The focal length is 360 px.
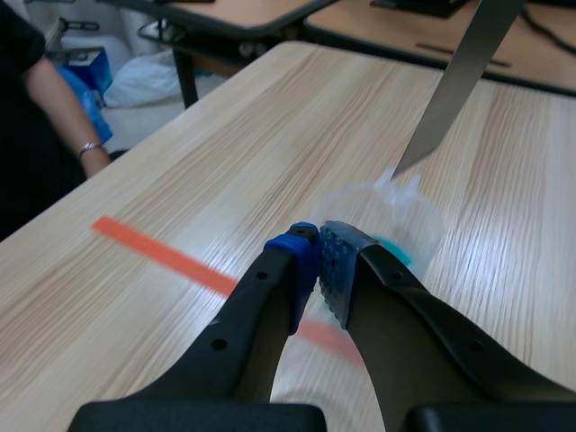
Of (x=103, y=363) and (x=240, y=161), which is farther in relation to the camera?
(x=240, y=161)

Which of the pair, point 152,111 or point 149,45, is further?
point 149,45

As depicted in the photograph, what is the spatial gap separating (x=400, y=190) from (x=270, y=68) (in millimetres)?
436

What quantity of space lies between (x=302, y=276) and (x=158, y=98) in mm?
2269

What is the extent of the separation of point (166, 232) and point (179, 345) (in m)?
0.127

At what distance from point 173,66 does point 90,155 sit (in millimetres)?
1683

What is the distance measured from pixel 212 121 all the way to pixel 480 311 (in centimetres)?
41.0

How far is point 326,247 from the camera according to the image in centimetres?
9.8

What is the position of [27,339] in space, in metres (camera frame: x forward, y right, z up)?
(0.288, -0.218, -0.096)

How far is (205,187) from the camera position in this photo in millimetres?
413

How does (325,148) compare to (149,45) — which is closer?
(325,148)

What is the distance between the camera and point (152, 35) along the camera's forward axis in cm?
121.8

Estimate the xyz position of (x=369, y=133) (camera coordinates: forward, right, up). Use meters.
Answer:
(0.487, 0.108, 0.124)

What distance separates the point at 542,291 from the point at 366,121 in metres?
0.305

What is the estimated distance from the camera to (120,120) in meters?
2.003

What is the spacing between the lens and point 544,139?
18.80 inches

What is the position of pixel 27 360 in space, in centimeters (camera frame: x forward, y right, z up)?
(27.7, -20.9, -10.9)

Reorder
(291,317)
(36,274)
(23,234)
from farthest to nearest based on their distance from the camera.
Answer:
(23,234), (36,274), (291,317)

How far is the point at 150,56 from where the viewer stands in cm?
214.1

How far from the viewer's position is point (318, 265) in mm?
102

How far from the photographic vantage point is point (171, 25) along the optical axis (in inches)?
46.55

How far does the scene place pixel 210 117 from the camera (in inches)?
20.38

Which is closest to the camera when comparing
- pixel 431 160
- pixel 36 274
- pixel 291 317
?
pixel 291 317
